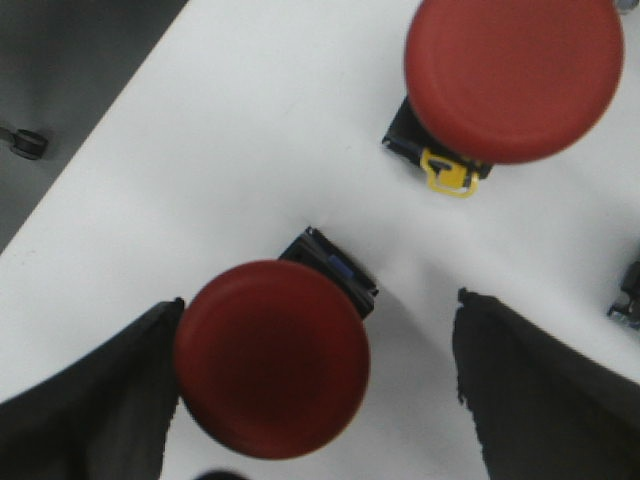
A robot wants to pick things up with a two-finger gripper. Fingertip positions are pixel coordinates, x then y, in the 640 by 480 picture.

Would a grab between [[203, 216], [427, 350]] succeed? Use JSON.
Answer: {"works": true}

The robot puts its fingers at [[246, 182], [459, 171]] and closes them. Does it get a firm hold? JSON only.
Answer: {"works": false, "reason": "slips"}

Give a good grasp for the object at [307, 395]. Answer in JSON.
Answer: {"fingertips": [[184, 261], [401, 383]]}

